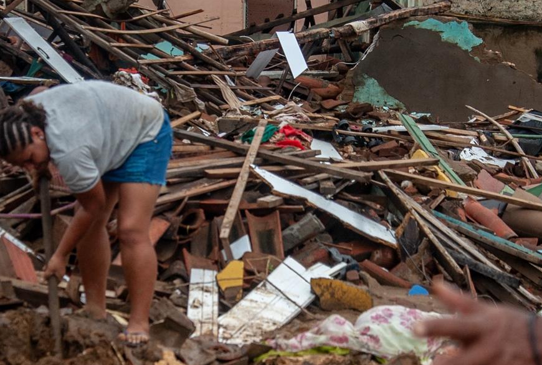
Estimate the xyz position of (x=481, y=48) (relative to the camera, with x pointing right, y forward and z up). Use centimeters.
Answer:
(309, 1342, 196)

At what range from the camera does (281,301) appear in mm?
5995

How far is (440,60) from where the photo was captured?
43.0ft

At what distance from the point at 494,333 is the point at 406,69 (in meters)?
12.0

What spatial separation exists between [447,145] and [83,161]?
6.74 m

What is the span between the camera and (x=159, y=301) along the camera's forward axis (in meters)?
5.74

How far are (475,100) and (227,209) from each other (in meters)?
7.22

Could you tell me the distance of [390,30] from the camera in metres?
13.2

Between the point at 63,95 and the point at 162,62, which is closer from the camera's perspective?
the point at 63,95

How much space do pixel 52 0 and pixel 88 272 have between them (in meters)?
6.69

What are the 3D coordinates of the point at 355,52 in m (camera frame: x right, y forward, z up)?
(1.30, 14.16, 2.01)

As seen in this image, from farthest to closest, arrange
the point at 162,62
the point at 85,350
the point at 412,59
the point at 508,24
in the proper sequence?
1. the point at 508,24
2. the point at 412,59
3. the point at 162,62
4. the point at 85,350

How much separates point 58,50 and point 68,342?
21.7 ft

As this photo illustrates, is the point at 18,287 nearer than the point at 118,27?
Yes

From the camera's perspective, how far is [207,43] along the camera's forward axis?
12489 millimetres

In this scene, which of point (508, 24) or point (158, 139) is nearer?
point (158, 139)

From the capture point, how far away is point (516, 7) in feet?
60.9

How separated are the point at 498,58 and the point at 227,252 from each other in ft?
26.8

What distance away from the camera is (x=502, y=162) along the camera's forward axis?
33.9 ft

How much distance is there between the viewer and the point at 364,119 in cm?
1160

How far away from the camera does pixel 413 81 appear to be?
13051mm

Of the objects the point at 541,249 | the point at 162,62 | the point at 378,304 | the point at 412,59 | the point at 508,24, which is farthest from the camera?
the point at 508,24

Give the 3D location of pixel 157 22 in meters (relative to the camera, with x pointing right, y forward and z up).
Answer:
(-1.46, 11.81, 2.05)
